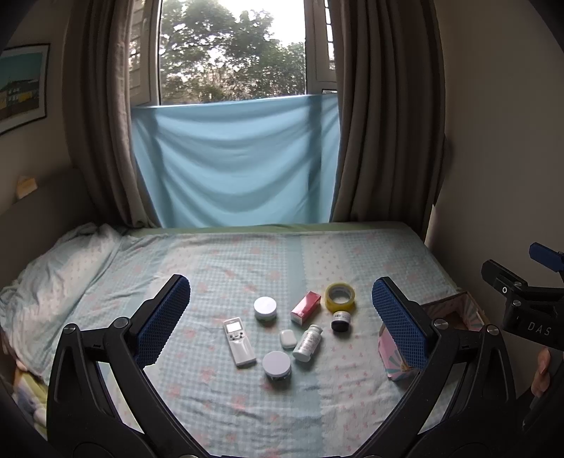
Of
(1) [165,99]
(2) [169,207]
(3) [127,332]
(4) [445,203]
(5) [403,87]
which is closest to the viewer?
(3) [127,332]

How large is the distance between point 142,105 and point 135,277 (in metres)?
0.97

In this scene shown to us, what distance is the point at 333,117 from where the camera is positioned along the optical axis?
1053mm

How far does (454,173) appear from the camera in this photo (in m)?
0.80

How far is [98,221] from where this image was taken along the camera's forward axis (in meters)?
0.99

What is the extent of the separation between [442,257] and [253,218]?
111.9 centimetres

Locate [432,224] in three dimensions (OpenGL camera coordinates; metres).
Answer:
(0.847, -0.053, -1.017)

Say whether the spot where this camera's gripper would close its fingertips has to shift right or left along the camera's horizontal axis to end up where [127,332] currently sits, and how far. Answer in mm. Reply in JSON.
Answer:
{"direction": "left", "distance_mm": 64}

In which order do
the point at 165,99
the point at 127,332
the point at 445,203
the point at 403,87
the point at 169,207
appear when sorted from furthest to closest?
the point at 169,207, the point at 165,99, the point at 445,203, the point at 403,87, the point at 127,332

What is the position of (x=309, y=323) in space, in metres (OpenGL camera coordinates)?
(0.081, -0.324, -0.592)

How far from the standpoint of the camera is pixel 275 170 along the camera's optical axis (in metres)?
1.18

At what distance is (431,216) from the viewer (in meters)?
1.03

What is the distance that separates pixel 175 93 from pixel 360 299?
1.36 m

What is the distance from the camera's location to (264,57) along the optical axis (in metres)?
0.93

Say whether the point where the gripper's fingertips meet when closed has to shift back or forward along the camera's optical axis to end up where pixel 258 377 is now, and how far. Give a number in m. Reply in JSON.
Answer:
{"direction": "forward", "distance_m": 0.307}

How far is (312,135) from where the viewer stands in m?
1.10

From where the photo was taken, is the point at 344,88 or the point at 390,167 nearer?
the point at 344,88

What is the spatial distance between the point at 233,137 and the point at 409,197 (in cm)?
101.4

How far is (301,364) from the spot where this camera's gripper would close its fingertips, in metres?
0.49

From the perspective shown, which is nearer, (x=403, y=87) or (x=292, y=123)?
(x=403, y=87)

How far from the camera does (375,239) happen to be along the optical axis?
3.035ft

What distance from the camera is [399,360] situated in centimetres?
36.7

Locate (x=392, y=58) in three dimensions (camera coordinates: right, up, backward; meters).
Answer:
(0.505, 0.720, -0.707)

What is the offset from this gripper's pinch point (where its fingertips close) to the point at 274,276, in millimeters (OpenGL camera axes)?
(-29, -187, -642)

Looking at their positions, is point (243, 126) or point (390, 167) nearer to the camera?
point (390, 167)

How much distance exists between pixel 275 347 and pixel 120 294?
639 millimetres

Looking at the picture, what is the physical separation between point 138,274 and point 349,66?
1.28 meters
